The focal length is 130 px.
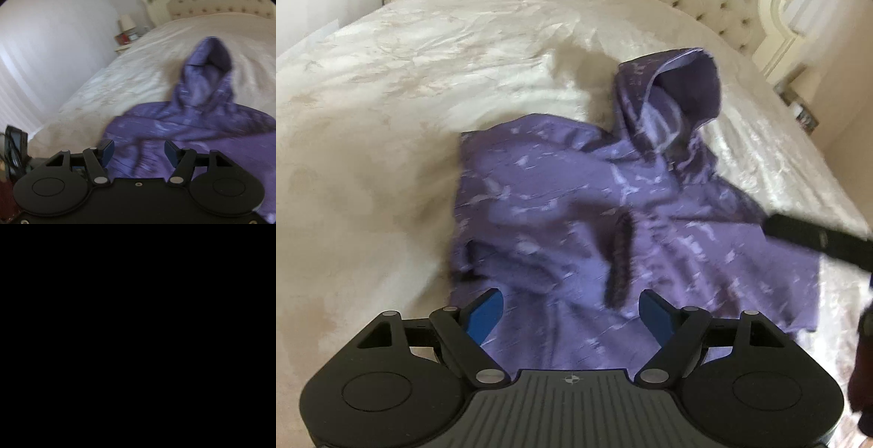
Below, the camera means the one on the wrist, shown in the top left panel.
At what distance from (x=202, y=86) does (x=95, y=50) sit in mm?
1434

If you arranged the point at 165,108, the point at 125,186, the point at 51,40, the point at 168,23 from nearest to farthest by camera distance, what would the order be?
1. the point at 125,186
2. the point at 165,108
3. the point at 51,40
4. the point at 168,23

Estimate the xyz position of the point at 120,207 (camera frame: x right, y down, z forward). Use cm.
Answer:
(-0.8, 3.6, 4.1)

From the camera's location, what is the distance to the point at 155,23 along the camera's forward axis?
1.296 m

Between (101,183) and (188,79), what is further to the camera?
(188,79)

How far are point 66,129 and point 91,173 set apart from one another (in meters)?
0.488

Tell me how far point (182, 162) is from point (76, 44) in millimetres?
1526

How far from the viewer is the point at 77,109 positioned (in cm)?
53.8

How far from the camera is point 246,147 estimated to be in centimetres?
17.6

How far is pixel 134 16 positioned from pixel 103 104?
159.8 centimetres

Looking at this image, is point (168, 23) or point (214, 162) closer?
point (214, 162)

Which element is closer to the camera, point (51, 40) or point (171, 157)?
point (171, 157)

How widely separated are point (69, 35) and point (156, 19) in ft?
3.412

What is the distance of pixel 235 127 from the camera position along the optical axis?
0.712 ft

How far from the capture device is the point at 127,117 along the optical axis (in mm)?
370

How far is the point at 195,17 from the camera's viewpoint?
1004 mm

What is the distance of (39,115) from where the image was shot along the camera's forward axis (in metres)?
0.973

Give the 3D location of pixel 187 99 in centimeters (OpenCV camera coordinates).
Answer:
(12.6, -4.6, 32.8)

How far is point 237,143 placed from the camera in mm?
193

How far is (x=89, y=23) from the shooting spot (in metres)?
1.160

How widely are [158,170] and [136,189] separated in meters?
0.203

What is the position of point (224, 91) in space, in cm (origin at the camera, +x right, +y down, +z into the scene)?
(22.6, -6.8, 28.3)

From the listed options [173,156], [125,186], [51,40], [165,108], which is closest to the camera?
[125,186]
